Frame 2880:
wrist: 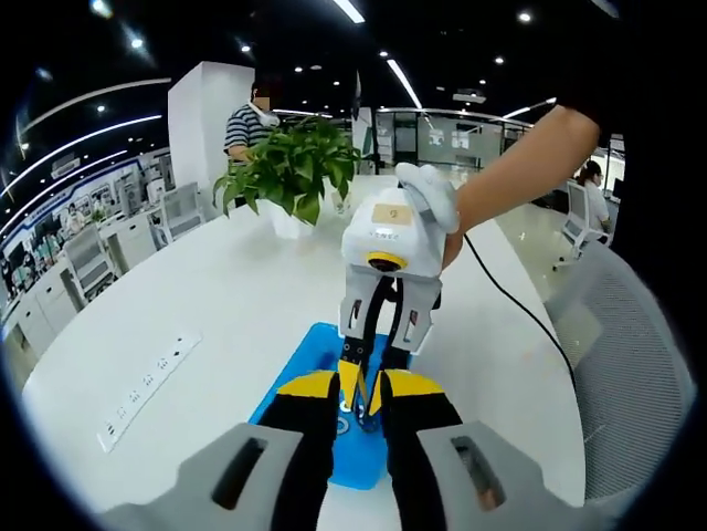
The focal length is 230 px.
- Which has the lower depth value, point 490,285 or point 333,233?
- That's point 490,285.
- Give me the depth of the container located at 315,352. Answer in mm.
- 268 millimetres or so.
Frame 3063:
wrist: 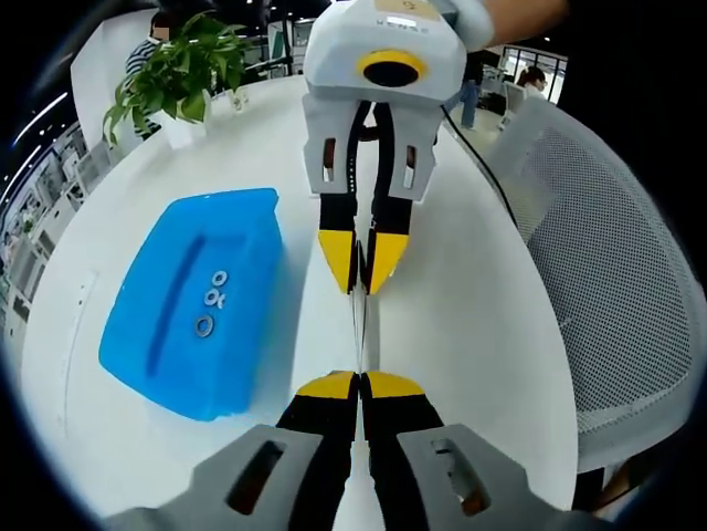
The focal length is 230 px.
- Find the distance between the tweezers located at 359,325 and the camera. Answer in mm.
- Maybe 159 millimetres.
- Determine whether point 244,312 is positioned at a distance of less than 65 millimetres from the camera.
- nope
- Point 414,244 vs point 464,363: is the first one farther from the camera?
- yep
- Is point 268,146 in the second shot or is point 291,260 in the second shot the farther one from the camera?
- Point 268,146 in the second shot, by depth.
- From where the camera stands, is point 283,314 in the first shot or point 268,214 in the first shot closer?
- Point 283,314 in the first shot is the nearer one.
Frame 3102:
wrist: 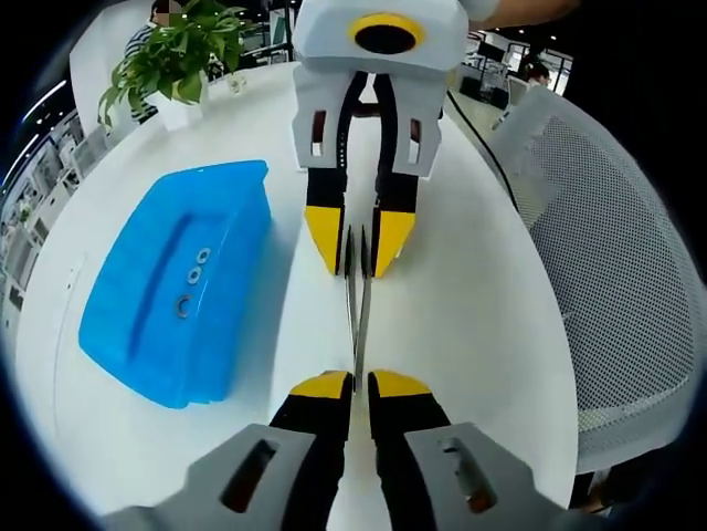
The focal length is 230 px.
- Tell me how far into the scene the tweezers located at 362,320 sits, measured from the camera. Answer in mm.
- It's roughly 143 millimetres from the lens.
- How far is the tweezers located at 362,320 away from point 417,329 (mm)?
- About 35 millimetres apart.
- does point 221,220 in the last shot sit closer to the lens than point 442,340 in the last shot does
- nope
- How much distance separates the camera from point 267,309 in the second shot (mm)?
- Point 267,309 in the second shot sits about 164 millimetres away.
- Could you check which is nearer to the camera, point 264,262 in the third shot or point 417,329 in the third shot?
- Point 417,329 in the third shot, I think.
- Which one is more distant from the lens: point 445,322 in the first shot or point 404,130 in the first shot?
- Point 404,130 in the first shot is more distant.
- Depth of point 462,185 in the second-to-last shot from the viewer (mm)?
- Point 462,185 in the second-to-last shot sits about 272 millimetres away.
